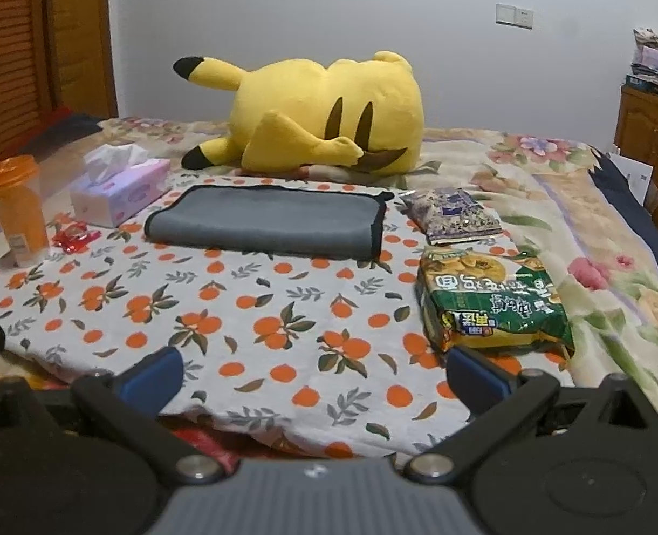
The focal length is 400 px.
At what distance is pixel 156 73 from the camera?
1711 mm

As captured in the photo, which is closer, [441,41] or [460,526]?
[460,526]

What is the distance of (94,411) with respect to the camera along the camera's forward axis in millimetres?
70

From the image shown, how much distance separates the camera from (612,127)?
145.7 cm

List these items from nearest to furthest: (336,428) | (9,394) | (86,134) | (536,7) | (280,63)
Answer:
(9,394) → (336,428) → (280,63) → (86,134) → (536,7)

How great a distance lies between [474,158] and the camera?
846 mm

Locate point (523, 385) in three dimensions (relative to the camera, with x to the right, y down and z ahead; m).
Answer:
(0.047, 0.028, 0.085)

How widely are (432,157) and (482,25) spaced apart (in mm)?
1034

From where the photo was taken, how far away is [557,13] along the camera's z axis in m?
1.261

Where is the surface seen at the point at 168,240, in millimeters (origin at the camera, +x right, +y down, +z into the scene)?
(-201, -33, 472)

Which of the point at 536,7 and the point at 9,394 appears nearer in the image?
the point at 9,394

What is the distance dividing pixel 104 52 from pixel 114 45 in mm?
96

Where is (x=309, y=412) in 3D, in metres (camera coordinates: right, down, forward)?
(-0.013, 0.102, 0.268)

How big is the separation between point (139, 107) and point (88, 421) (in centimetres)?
217.3

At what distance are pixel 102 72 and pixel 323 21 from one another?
1141 millimetres

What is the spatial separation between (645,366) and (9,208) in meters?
0.747

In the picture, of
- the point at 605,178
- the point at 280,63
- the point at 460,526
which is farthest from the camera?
the point at 605,178

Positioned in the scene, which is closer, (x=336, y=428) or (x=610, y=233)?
(x=336, y=428)

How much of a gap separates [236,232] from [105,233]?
0.204m

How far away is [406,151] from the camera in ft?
2.306

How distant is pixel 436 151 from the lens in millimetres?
876

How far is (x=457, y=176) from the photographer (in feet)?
2.491

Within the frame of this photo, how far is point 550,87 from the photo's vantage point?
4.747 feet
